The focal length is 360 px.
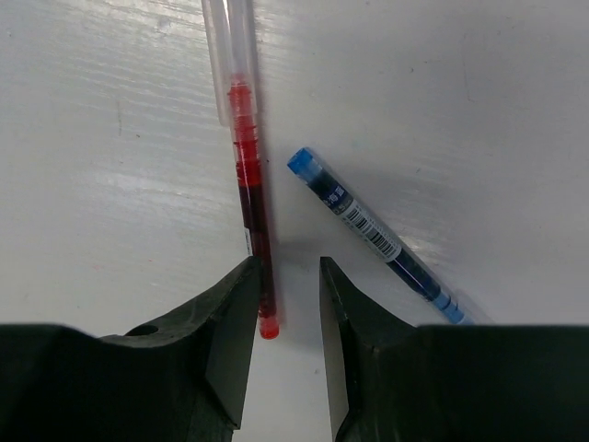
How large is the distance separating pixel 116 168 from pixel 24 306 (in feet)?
0.304

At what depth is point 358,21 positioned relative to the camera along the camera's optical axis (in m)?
0.119

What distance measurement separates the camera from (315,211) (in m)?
0.147

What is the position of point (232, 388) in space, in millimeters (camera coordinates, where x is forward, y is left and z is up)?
(91, 18, -43)

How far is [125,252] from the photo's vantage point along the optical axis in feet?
0.521

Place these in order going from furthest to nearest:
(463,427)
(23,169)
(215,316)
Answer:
(23,169) → (215,316) → (463,427)

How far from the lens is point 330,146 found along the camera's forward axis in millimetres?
136

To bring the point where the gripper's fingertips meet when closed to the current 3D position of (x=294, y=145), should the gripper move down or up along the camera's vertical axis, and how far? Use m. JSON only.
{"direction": "up", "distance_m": 0.047}

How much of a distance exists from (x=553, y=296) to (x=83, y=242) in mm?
210

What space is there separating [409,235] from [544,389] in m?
0.122

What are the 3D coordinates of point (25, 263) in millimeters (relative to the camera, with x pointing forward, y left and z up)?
(163, 127, -21)

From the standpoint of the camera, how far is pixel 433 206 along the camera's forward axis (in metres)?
0.144

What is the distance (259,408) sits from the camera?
0.644 ft

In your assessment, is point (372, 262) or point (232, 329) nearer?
point (232, 329)

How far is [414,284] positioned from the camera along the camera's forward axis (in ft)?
0.497

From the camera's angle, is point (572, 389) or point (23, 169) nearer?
point (572, 389)

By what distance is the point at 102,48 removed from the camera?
0.125 meters

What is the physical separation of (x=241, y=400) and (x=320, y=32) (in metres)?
0.117

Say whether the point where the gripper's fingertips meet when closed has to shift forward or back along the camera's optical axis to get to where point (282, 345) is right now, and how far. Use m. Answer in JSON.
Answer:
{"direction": "forward", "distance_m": 0.028}

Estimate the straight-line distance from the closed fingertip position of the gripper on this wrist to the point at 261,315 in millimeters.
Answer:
30

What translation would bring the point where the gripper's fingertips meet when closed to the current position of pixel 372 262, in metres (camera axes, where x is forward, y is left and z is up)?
(0.007, -0.036, 0.000)

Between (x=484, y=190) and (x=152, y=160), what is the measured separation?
131 mm

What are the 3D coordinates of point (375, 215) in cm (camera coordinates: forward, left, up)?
(14.7, -2.9, 0.1)

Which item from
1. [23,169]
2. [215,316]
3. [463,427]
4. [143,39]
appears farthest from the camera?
[23,169]

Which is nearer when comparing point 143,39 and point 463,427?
point 463,427

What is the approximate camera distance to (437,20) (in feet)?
0.386
